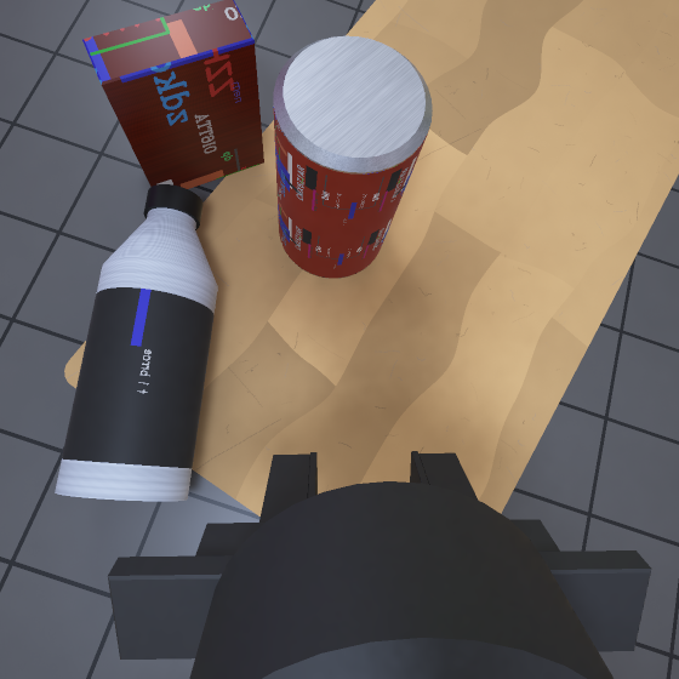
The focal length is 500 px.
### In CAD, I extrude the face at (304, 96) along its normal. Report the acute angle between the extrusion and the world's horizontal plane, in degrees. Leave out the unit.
90

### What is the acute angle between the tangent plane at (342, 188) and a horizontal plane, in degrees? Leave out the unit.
90

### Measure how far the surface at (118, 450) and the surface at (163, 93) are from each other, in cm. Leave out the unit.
16.7

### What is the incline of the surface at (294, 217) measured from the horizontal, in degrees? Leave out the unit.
90

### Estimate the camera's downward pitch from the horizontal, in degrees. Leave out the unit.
74

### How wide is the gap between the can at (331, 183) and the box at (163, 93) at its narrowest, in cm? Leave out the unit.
3.1

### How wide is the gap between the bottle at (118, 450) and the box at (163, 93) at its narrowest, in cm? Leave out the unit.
1.4

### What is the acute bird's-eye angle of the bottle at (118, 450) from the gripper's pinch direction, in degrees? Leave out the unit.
85

